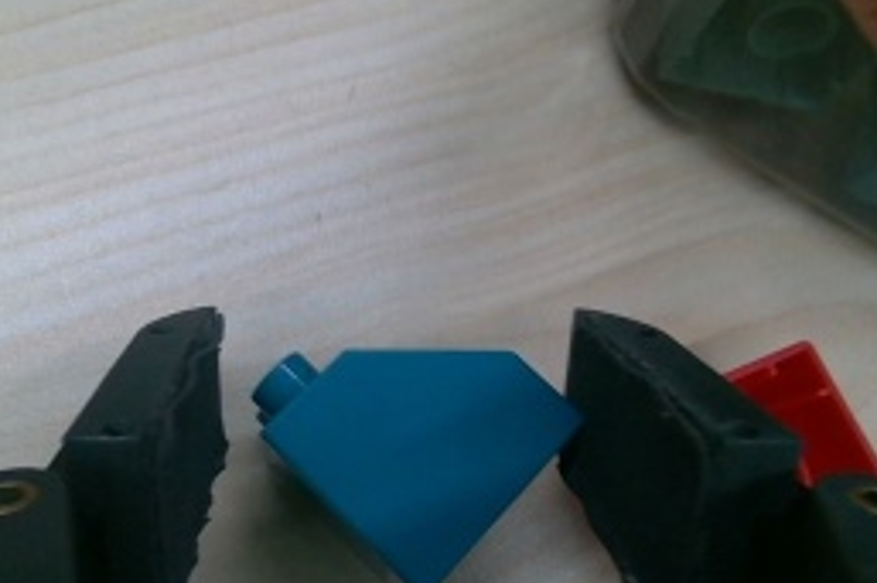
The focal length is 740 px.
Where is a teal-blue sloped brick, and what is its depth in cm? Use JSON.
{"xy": [418, 455], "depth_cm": 8.2}
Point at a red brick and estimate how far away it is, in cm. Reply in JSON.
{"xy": [807, 410], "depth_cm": 10.9}
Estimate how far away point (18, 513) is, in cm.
6.6
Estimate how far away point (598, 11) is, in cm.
15.3
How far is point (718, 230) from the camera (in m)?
0.14
